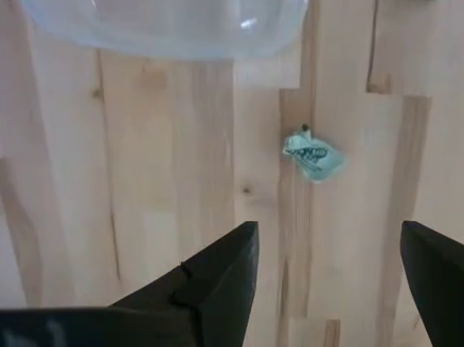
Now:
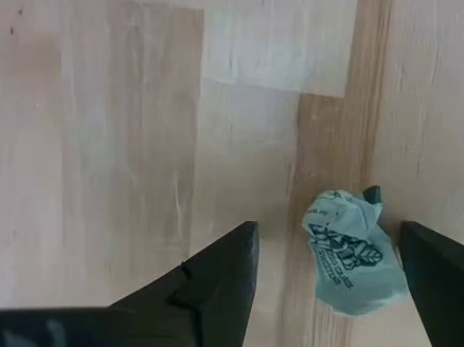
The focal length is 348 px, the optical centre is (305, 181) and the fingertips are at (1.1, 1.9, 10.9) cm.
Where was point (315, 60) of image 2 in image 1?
[284, 73]
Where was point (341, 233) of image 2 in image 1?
[302, 149]
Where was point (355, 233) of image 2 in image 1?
[308, 146]
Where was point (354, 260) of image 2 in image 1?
[315, 158]
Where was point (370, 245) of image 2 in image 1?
[317, 148]
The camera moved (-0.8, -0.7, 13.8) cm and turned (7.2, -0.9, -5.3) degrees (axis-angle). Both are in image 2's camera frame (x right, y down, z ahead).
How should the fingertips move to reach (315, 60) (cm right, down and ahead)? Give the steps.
Same point in image 1: (284, 73)
Lens distortion: small
Without the rotation = (284, 73) rotated by (-7.2, 0.9, 5.3) degrees = (298, 118)
Parallax in y = 118 − 60 = 58 px
Pixels from centre = 118 − 181 = -63 px
Depth = (focal length × move down − pixels from centre × move ahead) ÷ parallax = (348 × (-0.7) − (-63) × 13.8) ÷ 58 = (-243.6 − (-869.4)) ÷ 58 = 625.8 ÷ 58 = 10.8 cm
Right of the camera = (x − centre x) × depth ÷ focal length = (315 − 305) × 10.8 ÷ 348 = 0.3 cm
Down from the camera = (y − centre y) × depth ÷ focal length = (60 − 181) × 10.8 ÷ 348 = -3.8 cm
Offset = (right, down, depth) − fingertips = (0.3, -3.8, 10.8) − (1.1, 1.9, 10.9) = (-0.8, -5.7, -0.1) cm
Between the fingers? no
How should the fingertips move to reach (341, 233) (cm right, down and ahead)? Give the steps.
Same point in image 1: (302, 149)
Lens distortion: small
Without the rotation = (302, 149) rotated by (-7.2, 0.9, 5.3) degrees = (308, 193)
Parallax in y = 193 − 233 = -40 px
Pixels from centre = 193 − 181 = 12 px
Depth = (focal length × move down − pixels from centre × move ahead) ÷ parallax = (348 × (-0.7) − 12 × 13.8) ÷ (-40) = (-243.6 − 165.6) ÷ (-40) = -409.2 ÷ (-40) = 10.2 cm
Right of the camera = (x − centre x) × depth ÷ focal length = (341 − 305) × 10.2 ÷ 348 = 1.1 cm
Down from the camera = (y − centre y) × depth ÷ focal length = (233 − 181) × 10.2 ÷ 348 = 1.5 cm
Offset = (right, down, depth) − fingertips = (1.1, 1.5, 10.2) − (1.1, 1.9, 10.9) = (0.0, -0.4, -0.7) cm
Between the fingers? yes
